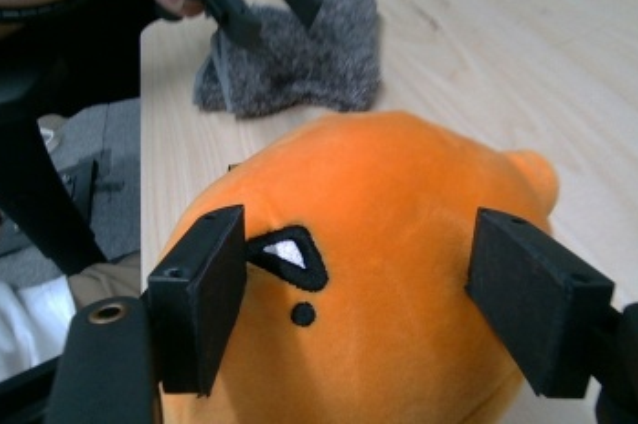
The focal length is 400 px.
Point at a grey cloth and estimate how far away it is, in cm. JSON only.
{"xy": [298, 59], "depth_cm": 28.8}
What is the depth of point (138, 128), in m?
1.465
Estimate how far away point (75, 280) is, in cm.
33.6
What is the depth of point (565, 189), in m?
0.217
